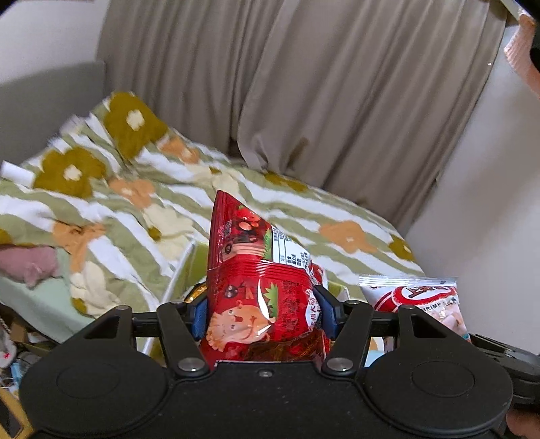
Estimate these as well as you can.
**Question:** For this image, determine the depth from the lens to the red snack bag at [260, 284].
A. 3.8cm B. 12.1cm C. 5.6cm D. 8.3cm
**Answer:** B

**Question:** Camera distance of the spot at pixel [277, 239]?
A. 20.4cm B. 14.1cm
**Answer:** B

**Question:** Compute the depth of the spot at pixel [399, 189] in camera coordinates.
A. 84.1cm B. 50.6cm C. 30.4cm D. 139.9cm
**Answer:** D

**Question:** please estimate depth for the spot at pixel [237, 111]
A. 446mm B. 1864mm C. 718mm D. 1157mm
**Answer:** D

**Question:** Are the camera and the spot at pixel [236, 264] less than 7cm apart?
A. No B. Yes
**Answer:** A

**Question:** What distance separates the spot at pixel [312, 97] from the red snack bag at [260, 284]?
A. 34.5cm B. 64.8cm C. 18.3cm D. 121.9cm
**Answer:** D

